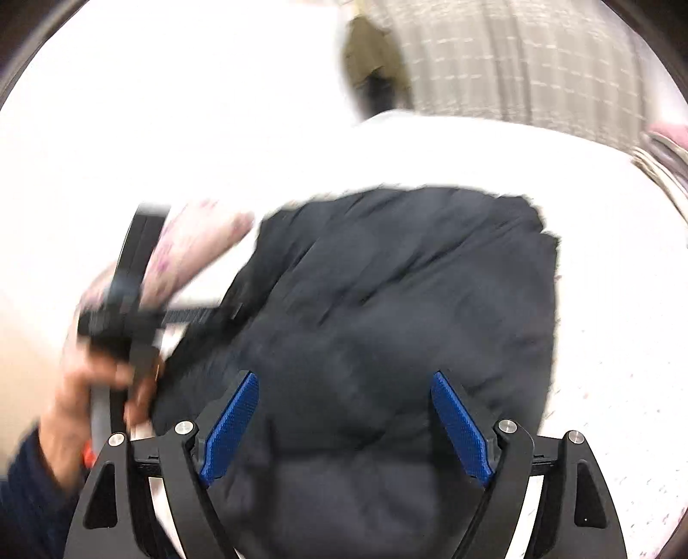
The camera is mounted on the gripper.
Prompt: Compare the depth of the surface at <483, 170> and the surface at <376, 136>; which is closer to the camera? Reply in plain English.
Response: The surface at <483, 170> is in front.

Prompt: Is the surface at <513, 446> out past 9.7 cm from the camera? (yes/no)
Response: no

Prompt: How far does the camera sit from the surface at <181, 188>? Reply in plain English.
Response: The camera is 107.4 cm from the surface at <181, 188>.

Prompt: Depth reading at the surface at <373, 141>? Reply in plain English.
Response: About 88.2 cm from the camera.

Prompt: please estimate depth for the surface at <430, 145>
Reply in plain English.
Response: The depth is 72.8 cm.

